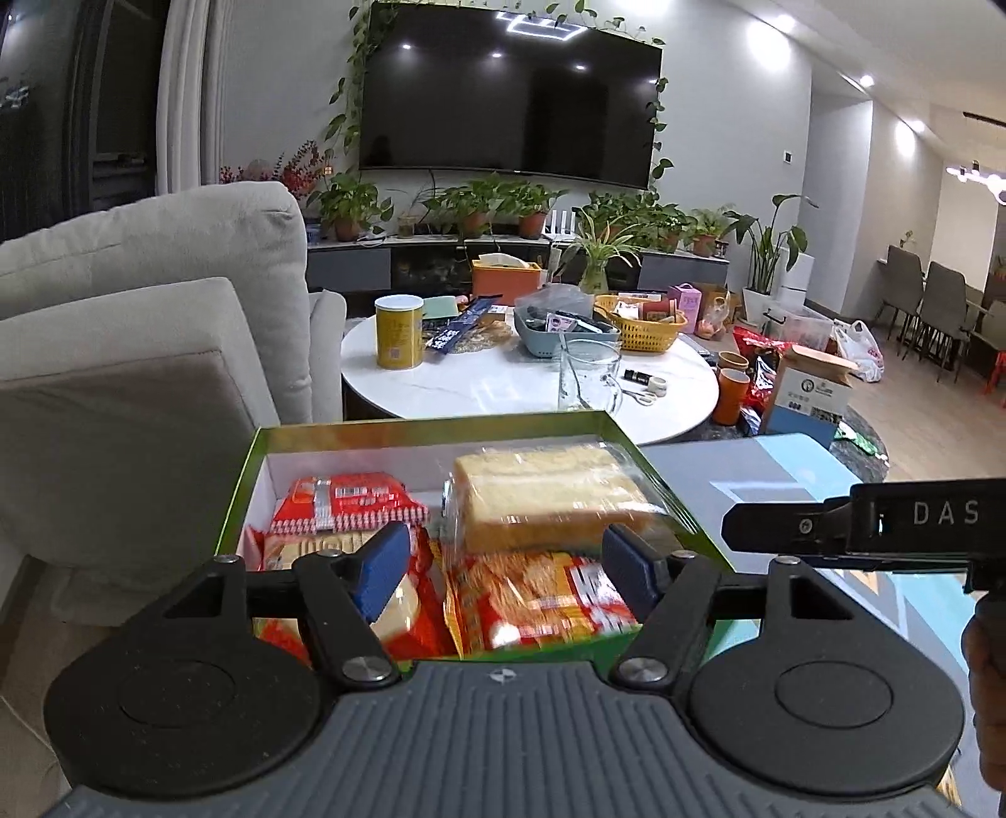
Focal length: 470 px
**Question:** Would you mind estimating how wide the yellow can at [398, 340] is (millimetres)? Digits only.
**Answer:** 80

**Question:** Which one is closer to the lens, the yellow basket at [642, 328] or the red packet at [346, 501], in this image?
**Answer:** red packet

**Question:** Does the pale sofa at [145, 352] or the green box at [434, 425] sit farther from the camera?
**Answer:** green box

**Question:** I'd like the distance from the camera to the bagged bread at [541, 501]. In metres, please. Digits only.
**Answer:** 0.253

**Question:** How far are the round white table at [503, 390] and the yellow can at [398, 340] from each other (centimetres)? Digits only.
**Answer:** 19.9

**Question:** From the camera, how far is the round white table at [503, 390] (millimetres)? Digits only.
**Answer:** 751

